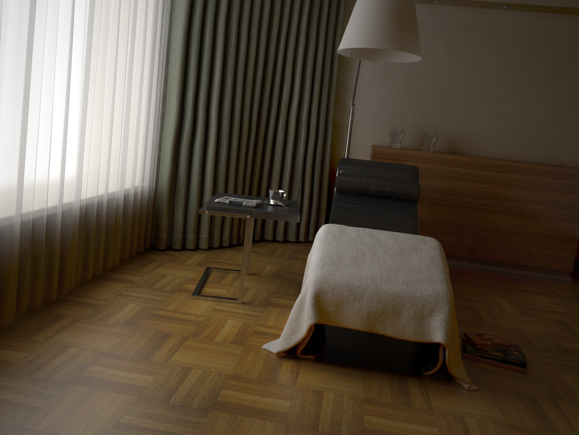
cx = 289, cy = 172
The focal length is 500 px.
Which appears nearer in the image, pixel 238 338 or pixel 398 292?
pixel 398 292

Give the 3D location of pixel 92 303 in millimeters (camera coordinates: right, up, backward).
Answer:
(-990, -656, -2510)

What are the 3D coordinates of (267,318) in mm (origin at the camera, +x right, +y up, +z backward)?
(-114, -747, -2559)

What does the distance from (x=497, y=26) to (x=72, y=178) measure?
11.9 ft

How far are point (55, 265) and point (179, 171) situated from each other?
4.34 ft

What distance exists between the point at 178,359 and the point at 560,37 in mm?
4007

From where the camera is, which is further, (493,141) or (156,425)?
(493,141)

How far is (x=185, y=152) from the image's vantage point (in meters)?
3.55

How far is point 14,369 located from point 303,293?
3.71ft

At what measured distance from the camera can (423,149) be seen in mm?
4177

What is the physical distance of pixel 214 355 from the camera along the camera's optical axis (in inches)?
82.7

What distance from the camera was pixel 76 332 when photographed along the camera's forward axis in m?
2.18

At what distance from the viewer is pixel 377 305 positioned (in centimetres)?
206

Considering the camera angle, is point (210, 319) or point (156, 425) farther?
point (210, 319)

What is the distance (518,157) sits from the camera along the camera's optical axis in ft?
14.3

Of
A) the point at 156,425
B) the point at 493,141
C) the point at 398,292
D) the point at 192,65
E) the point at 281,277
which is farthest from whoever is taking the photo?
the point at 493,141

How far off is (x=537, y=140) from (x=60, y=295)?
152 inches

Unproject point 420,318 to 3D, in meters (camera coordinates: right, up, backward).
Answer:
(0.54, -0.59, -2.03)

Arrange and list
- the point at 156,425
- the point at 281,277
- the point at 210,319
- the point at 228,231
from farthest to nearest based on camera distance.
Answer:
the point at 228,231 → the point at 281,277 → the point at 210,319 → the point at 156,425

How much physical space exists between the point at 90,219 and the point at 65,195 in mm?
287

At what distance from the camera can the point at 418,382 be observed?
206cm

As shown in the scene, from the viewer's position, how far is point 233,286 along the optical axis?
9.83 ft

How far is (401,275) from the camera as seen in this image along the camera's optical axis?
7.08ft
